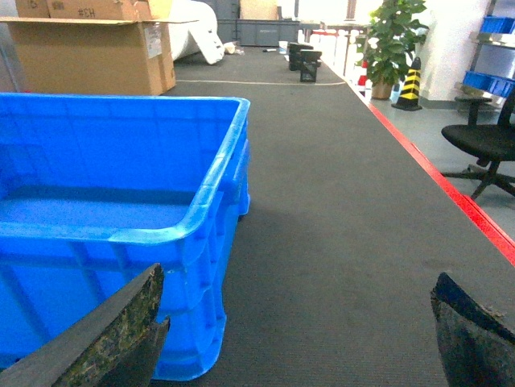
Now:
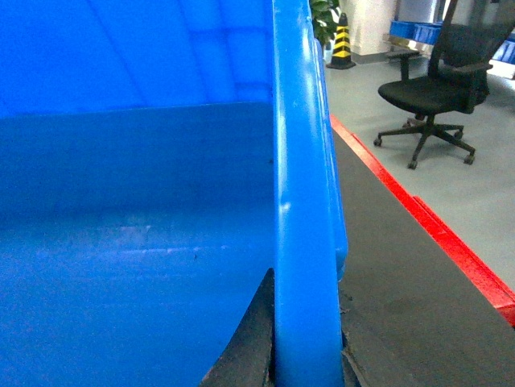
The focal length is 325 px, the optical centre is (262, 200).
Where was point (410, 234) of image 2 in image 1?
[450, 217]
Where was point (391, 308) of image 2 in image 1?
[420, 262]
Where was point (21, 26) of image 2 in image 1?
out of view
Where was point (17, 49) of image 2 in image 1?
out of view
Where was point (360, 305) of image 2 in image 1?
[391, 254]
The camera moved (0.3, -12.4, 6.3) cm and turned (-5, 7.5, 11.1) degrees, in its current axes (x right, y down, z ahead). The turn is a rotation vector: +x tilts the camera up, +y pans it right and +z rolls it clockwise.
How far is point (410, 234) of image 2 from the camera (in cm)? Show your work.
Same point in image 1: (450, 217)
Lens distortion: small
Corrected for the turn = (450, 217) rotated by (5, -7.5, -11.1) degrees = (395, 158)
Parallax in y = 158 - 234 = -76 px
Pixels from centre = 158 - 200 = -42 px
Depth = (focal length * move down - pixels from centre * move ahead) / parallax = (325 * (-12.4) - (-42) * 6.3) / (-76) = (-4030 - (-264.6)) / (-76) = -3765.4 / (-76) = 49.5 cm
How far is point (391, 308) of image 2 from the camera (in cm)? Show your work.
Same point in image 1: (420, 262)
Lens distortion: small
Corrected for the turn = (420, 262) rotated by (5, -7.5, -11.1) degrees = (375, 205)
Parallax in y = 205 - 308 = -103 px
Pixels from centre = 205 - 200 = 5 px
Depth = (focal length * move down - pixels from centre * move ahead) / parallax = (325 * (-12.4) - 5 * 6.3) / (-103) = (-4030 - 31.5) / (-103) = -4061.5 / (-103) = 39.4 cm
